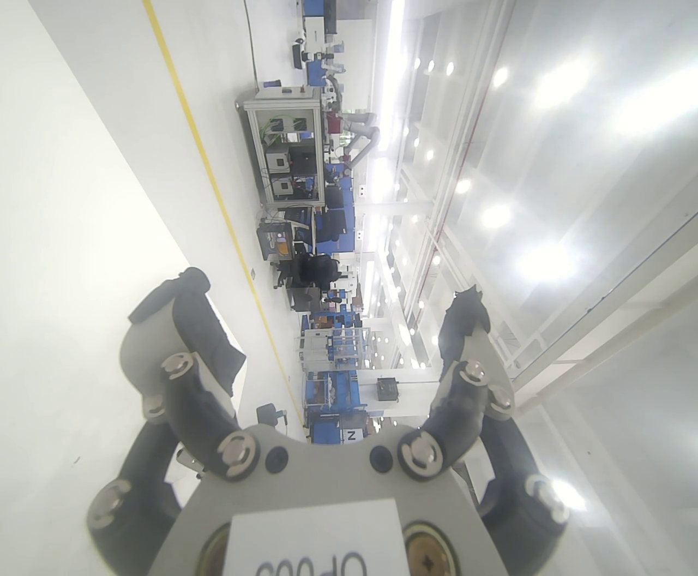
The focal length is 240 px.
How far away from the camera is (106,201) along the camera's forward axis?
0.361m

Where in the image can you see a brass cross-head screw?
(426,558)

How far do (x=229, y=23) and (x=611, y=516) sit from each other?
819.2 cm

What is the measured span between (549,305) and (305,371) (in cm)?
564.0

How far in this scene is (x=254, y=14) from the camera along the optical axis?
10.369ft

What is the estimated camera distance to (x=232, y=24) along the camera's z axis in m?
2.547

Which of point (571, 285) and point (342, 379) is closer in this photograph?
point (571, 285)

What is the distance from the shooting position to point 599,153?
3411 mm

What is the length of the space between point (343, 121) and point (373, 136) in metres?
0.438

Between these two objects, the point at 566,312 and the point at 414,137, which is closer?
the point at 566,312

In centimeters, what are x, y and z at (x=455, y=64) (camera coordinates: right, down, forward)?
(280.3, -520.4, 571.8)

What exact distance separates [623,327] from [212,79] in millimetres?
6595

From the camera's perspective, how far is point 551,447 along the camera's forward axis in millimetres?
4958

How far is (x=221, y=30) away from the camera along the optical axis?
2.297 m

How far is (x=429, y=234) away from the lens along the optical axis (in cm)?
699.4

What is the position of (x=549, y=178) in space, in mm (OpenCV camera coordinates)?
(3612, -1817, 4114)

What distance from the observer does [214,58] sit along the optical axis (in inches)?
84.87

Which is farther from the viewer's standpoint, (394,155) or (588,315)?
(394,155)
